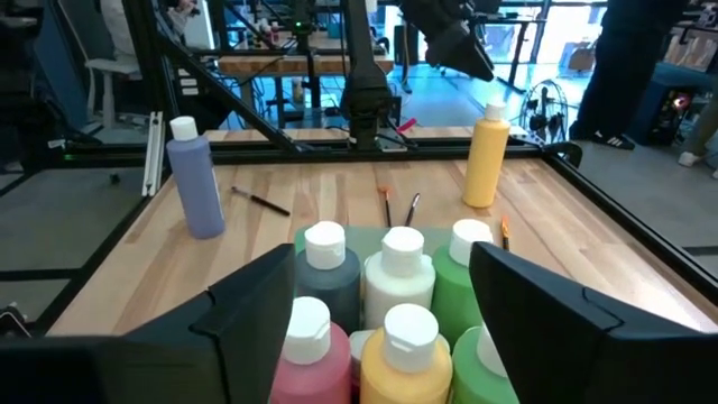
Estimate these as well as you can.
<question>If the robot picked up the yellow bottle at (491,127), would it need to carry it left or right to reach the lavender-blue bottle at (187,147)?</question>
<answer>left</answer>
<question>Would the lavender-blue bottle at (187,147) be narrow enough to fit between fingers spread 4.2in apart?</question>
<answer>yes</answer>
<question>Is the measured width of the yellow bottle at (491,127) below 0.78in?</question>
<answer>no</answer>
